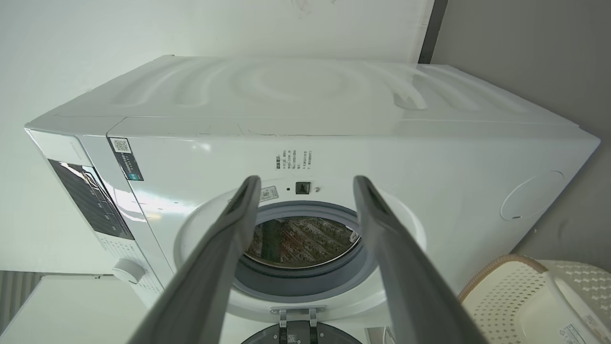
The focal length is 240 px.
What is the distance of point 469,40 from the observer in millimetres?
648

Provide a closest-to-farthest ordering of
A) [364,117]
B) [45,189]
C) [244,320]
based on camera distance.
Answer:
[364,117]
[244,320]
[45,189]

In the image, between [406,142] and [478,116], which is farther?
[478,116]

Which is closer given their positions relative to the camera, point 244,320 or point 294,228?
point 244,320

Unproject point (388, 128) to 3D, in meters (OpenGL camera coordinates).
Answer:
(0.117, 0.056, -0.326)

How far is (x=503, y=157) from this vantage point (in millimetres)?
337

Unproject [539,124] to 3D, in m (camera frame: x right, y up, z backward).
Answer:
(0.381, 0.070, -0.365)

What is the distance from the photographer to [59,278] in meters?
1.269

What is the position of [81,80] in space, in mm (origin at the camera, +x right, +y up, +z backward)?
(-766, 304, -787)

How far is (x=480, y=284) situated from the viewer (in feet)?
1.448

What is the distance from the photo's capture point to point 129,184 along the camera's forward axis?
32.6cm

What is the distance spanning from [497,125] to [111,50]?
1.044 m

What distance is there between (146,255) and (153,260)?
18 millimetres

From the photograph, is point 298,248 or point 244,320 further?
point 298,248

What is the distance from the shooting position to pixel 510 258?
364 millimetres

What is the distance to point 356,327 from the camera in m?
0.638

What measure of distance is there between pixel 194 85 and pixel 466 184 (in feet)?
1.630

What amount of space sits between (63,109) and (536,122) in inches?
28.82

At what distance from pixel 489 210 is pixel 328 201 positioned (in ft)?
0.924

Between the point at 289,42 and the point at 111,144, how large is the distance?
653 mm

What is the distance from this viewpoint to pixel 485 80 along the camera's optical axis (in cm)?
60.0

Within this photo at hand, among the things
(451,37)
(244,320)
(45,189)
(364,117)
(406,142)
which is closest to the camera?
(406,142)

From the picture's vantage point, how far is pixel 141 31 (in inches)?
28.29
